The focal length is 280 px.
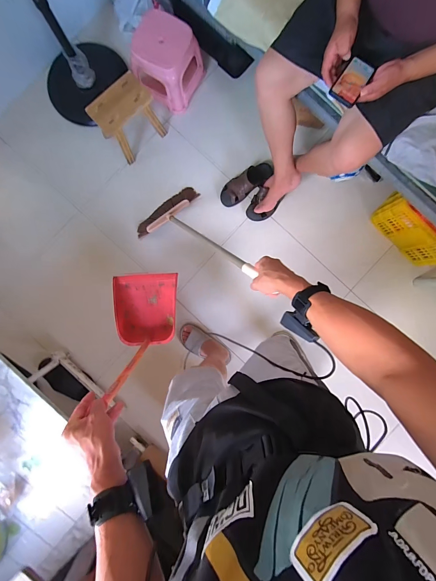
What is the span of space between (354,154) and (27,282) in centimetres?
151.7

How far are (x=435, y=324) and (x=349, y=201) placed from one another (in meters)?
0.708

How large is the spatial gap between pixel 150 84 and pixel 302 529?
1526mm

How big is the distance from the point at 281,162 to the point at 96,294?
1058mm

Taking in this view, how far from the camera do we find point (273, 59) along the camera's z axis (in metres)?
0.832

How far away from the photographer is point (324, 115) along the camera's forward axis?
0.946 meters

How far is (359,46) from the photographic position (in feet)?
2.653

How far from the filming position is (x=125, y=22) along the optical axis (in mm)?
1325

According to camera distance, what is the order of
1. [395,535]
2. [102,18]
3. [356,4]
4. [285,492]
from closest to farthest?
[395,535] < [285,492] < [356,4] < [102,18]

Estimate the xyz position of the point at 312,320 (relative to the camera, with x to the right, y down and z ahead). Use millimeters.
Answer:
(155, 49, 462)

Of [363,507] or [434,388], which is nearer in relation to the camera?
[363,507]

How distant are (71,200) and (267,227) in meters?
0.965

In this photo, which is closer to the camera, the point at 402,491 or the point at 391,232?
the point at 402,491

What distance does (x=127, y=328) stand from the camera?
1138 mm

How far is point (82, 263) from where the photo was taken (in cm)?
141.9

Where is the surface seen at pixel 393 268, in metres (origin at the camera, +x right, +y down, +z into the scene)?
(0.862, -0.108, 1.387)

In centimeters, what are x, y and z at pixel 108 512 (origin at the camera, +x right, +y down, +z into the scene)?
(-15.1, 30.7, 39.0)

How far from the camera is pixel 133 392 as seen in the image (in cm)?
136.9

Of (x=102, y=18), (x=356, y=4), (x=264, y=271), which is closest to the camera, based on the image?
(x=264, y=271)

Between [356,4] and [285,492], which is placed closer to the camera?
[285,492]

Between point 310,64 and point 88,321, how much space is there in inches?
53.11

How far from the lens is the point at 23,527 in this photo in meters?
0.819

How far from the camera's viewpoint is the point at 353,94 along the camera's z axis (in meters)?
0.749
